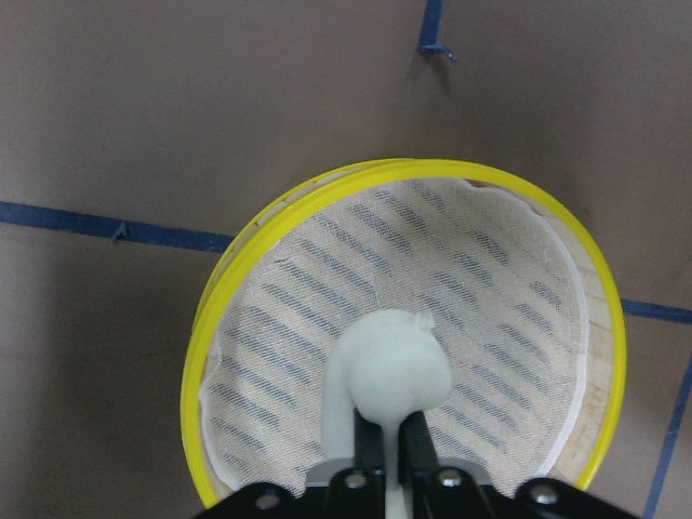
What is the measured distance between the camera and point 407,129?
274 millimetres

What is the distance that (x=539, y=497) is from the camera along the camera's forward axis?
0.111 metres

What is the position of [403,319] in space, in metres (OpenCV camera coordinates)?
(0.017, 0.022, 0.180)

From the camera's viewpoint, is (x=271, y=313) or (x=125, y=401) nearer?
(x=271, y=313)

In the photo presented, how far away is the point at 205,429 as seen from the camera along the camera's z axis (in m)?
0.240

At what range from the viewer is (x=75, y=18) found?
0.748ft

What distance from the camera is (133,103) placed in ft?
0.789

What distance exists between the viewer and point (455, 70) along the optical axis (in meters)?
0.273

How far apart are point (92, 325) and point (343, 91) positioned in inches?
6.96

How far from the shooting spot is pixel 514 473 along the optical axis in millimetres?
295

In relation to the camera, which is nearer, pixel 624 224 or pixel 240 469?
pixel 240 469

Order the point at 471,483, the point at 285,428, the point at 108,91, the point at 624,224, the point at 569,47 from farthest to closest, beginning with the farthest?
the point at 624,224 → the point at 569,47 → the point at 285,428 → the point at 108,91 → the point at 471,483

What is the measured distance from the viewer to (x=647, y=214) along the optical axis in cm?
32.3

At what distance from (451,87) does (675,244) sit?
19.0 centimetres

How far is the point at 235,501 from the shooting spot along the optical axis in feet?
0.358

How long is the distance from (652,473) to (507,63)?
0.313 meters

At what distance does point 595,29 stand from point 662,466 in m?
0.311

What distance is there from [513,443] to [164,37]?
0.932ft

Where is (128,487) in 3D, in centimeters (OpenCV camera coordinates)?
(-12.7, 12.8, 28.2)

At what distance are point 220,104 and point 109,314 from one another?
12.1 cm

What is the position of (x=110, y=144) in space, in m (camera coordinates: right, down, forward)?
(-0.117, -0.055, 0.242)

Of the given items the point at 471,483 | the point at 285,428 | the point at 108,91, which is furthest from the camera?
the point at 285,428

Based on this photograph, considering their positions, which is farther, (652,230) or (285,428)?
(652,230)
